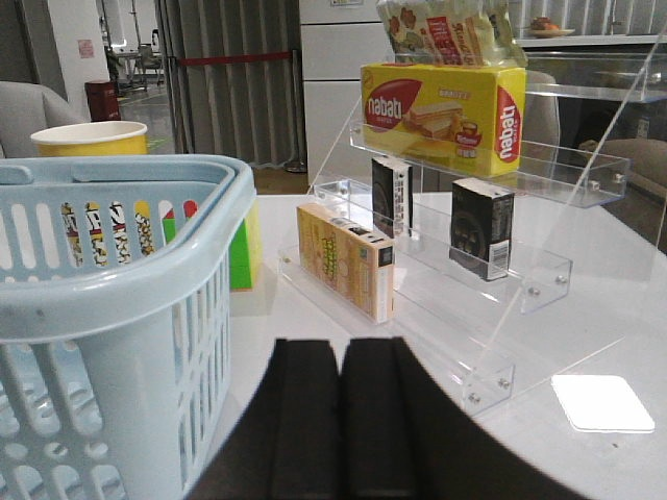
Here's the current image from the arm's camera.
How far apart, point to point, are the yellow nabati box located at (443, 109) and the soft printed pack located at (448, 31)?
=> 7.9 cm.
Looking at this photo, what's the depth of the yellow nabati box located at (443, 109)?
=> 47.8 cm.
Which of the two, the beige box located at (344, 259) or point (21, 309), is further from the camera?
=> The beige box located at (344, 259).
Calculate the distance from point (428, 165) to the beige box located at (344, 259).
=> 12.7 cm.
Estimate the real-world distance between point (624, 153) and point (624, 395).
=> 18.5 cm.
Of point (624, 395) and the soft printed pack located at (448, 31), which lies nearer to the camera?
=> Point (624, 395).
